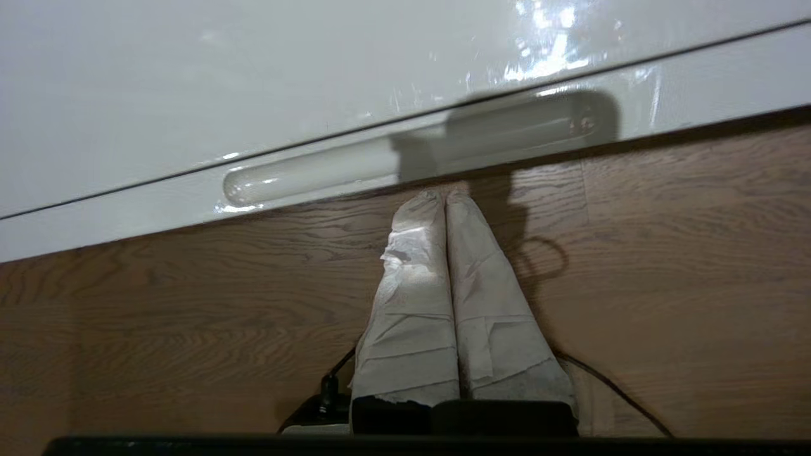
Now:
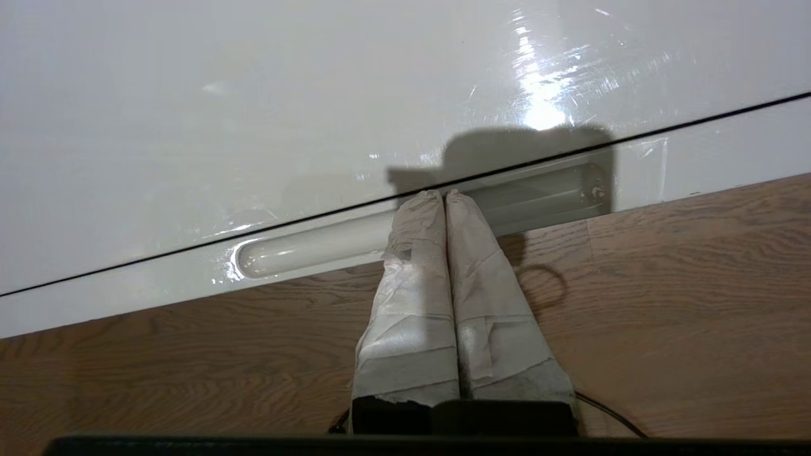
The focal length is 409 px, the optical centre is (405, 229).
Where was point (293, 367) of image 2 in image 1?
[288, 320]
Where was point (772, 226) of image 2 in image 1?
[769, 197]
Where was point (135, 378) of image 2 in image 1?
[134, 327]
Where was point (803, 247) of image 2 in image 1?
[797, 219]
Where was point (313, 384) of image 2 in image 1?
[307, 338]
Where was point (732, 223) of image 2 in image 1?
[729, 193]
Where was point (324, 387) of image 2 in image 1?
[318, 341]
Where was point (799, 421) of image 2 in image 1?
[775, 387]
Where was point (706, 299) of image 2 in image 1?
[697, 268]
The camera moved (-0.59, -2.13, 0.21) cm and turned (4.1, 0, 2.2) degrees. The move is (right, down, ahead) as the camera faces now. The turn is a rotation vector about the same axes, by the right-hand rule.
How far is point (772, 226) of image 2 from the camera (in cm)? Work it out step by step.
Same point in image 1: (769, 197)
Lens distortion: too large to triangulate
Depth ≈ 59.8 cm
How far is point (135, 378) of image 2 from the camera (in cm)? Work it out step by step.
Same point in image 1: (134, 327)
Lens distortion: small
Without the rotation = (134, 327) rotated by (-4.1, 0, -2.2) degrees = (133, 369)
Parallax in y = 369 - 378 = -9 px, too small to triangulate
Depth ≈ 96.8 cm
